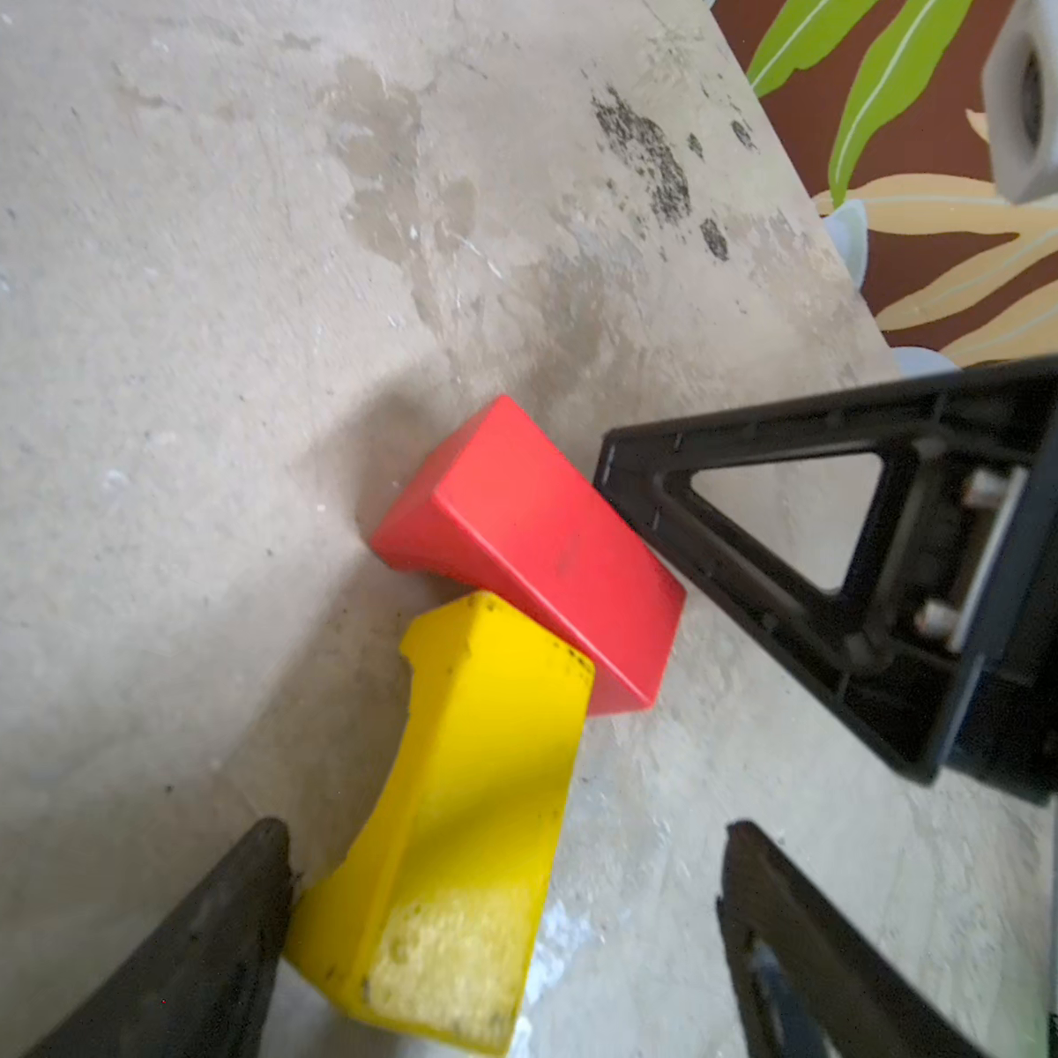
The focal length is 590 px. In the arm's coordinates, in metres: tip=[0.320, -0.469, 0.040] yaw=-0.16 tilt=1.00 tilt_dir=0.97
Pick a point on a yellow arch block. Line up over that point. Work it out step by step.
Yellow arch block: pixel (468, 778)
Where the gripper would land: (501, 865)
Gap right in the picture ≈ -0.007 m
Gap up in the picture ≈ 0.012 m
Picture right, in the arm's axes = (cos(yaw), sin(yaw)) = (cos(-0.16), sin(-0.16)) = (0.987, -0.159)
Picture up, in the arm's axes = (-sin(yaw), cos(yaw)) = (0.159, 0.987)
Move = gap right × picture right + gap up × picture up = -0.007 × (0.987, -0.159) + 0.012 × (0.159, 0.987) = (-0.005, 0.013) m
Goal = tip + move = (0.320, -0.469) + (-0.005, 0.013) = (0.315, -0.456) m
Distance to move = √((-0.005)² + 0.013²) = 0.014 m
Lined up before the move (within 0.02 m)? 0.014 < 0.02, so yes
